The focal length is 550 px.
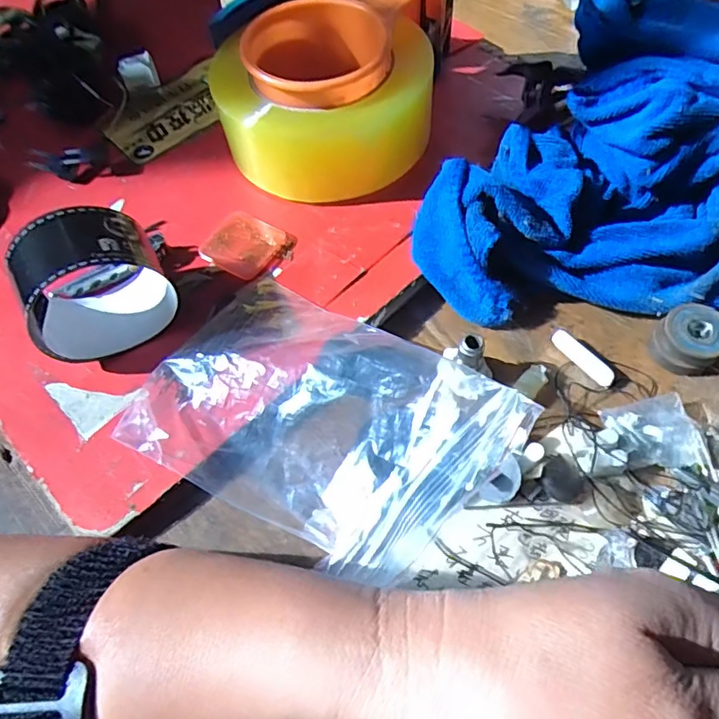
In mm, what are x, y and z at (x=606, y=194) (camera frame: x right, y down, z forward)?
(131, -87, 293)

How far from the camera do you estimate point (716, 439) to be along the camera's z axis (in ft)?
0.814

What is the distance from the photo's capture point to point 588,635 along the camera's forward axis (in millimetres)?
126

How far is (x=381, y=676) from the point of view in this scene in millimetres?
130

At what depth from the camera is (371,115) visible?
0.292 meters

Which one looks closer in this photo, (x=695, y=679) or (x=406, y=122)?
(x=695, y=679)

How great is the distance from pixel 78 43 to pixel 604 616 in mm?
405

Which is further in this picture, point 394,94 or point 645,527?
point 394,94

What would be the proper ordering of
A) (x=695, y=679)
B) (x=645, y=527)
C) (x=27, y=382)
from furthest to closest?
(x=27, y=382) → (x=645, y=527) → (x=695, y=679)

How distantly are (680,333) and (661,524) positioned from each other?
88 mm

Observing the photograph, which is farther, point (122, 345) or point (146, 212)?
point (146, 212)

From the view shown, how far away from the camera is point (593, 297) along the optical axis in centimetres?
27.3

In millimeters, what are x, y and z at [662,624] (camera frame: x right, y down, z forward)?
(72, 63, 131)

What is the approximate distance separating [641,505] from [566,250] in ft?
0.408

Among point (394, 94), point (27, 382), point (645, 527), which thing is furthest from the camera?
point (394, 94)

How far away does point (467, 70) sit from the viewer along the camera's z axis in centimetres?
36.5

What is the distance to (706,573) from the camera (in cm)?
21.6

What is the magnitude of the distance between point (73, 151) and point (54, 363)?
0.139m

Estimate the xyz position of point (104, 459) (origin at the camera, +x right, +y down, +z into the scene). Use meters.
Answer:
(-0.112, 0.044, 0.241)

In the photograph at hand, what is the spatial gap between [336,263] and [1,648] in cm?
20.7

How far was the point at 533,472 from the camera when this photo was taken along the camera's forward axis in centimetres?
23.7

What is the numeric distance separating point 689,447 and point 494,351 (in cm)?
9.4

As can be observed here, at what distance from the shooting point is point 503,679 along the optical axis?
0.124 m
